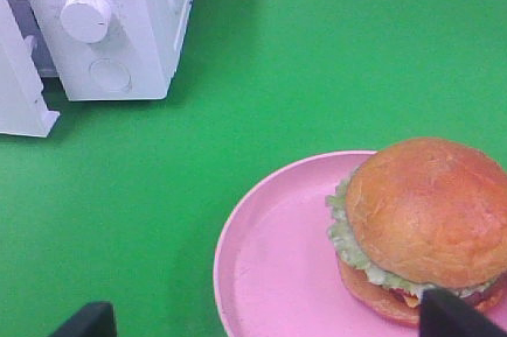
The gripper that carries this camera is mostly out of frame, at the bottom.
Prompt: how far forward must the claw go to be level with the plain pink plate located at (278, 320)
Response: 9.2 inches

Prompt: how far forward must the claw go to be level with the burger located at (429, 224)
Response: 7.8 inches

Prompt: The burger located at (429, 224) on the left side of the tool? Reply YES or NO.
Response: NO

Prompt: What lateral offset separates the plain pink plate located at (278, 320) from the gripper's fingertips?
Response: 0.7 inches right

